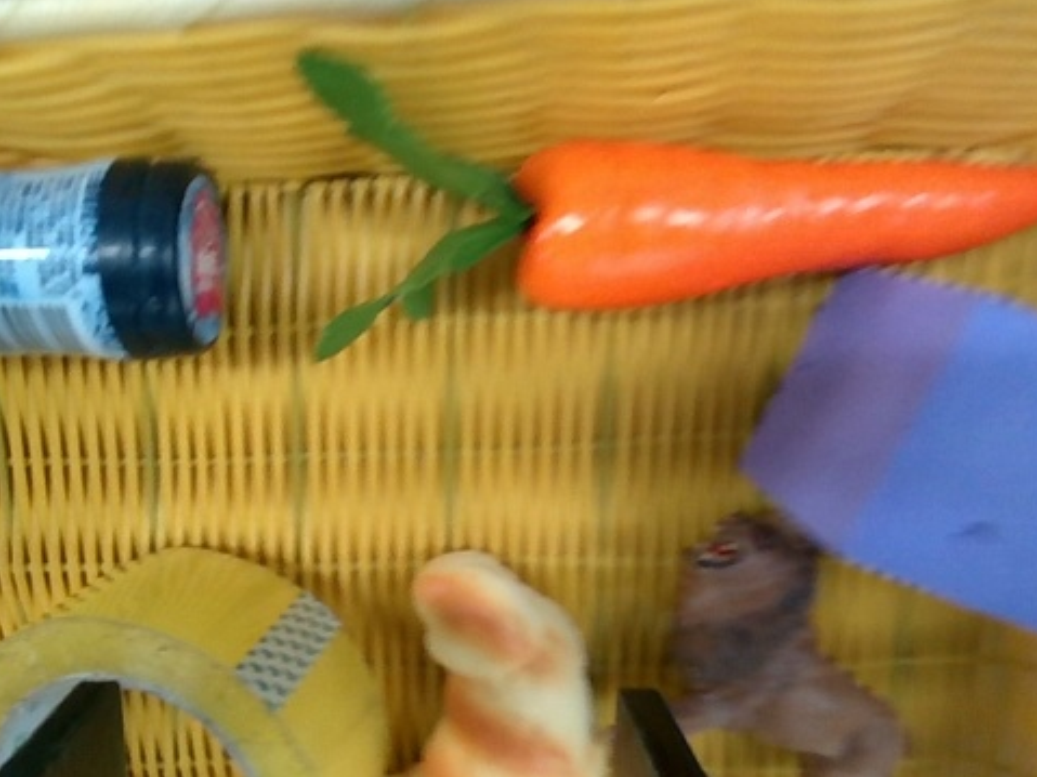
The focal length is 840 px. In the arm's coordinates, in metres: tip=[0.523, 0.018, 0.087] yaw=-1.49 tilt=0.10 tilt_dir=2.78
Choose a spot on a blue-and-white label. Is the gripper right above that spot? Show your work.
Blue-and-white label: at (27, 258)
Where the gripper would land: (404, 544)
Error right in the picture ≈ -0.078 m
Error up in the picture ≈ 0.087 m
Picture right, in the arm's axes = (cos(yaw), sin(yaw)) = (cos(-1.49), sin(-1.49)) = (0.081, -0.997)
Picture up, in the arm's axes = (-sin(yaw), cos(yaw)) = (0.997, 0.081)
Move = error right × picture right + error up × picture up = -0.078 × (0.081, -0.997) + 0.087 × (0.997, 0.081) = (0.080, 0.085) m
Goal = tip + move = (0.523, 0.018) + (0.080, 0.085) = (0.603, 0.103) m
Distance to move = √(0.080² + 0.085²) = 0.117 m
Lined up (within 0.02 m)? 0.117 ≥ 0.02, so no
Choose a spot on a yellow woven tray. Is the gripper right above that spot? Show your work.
Yellow woven tray: at (382, 529)
Where the gripper would land: (404, 544)
Error right in the picture ≈ -0.006 m
Error up in the picture ≈ 0.004 m
Picture right, in the arm's axes = (cos(yaw), sin(yaw)) = (cos(-1.49), sin(-1.49)) = (0.081, -0.997)
Picture up, in the arm's axes = (-sin(yaw), cos(yaw)) = (0.997, 0.081)
Move = error right × picture right + error up × picture up = -0.006 × (0.081, -0.997) + 0.004 × (0.997, 0.081) = (0.004, 0.006) m
Goal = tip + move = (0.523, 0.018) + (0.004, 0.006) = (0.527, 0.024) m
Distance to move = √(0.004² + 0.006²) = 0.007 m
Lined up (within 0.02 m)? 0.007 < 0.02, so yes
